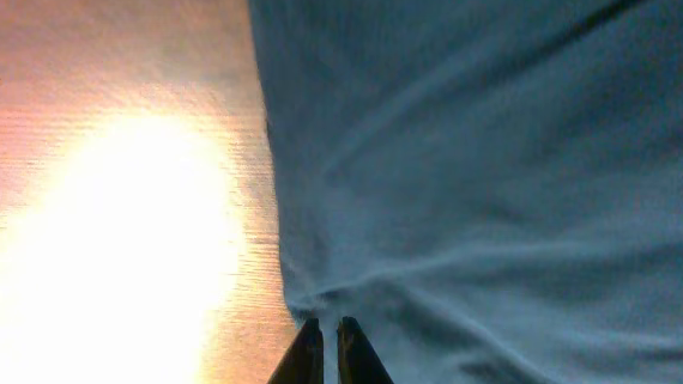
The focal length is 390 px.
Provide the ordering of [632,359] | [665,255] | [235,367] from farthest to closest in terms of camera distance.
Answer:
1. [235,367]
2. [632,359]
3. [665,255]

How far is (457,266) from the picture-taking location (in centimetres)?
13.7

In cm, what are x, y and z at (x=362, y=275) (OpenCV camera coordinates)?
(0.8, 3.1, 14.4)

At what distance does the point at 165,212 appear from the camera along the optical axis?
136 millimetres

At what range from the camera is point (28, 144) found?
0.129 meters

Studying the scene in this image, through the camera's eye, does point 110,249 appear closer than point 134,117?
No

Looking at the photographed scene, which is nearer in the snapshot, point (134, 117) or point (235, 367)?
point (134, 117)

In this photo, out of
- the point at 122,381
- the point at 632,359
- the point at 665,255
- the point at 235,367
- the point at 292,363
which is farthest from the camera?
the point at 122,381

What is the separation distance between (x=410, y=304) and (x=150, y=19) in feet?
0.411

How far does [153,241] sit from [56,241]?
4.5cm

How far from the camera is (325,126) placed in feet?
0.378

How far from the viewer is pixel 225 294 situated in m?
0.155

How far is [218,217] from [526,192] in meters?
0.101

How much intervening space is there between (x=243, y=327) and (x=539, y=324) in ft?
0.387

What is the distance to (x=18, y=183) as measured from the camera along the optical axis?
139 millimetres

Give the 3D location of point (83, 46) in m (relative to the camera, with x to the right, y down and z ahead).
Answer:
(-0.072, -0.041, 0.108)

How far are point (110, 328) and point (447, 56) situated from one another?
0.616 ft

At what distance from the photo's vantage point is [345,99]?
0.111m

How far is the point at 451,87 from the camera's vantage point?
107 millimetres

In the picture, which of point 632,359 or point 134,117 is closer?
point 134,117

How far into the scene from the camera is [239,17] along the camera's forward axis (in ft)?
0.322

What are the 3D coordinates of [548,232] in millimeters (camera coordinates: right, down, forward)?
(67, 13, 126)

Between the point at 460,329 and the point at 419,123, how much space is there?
85 millimetres
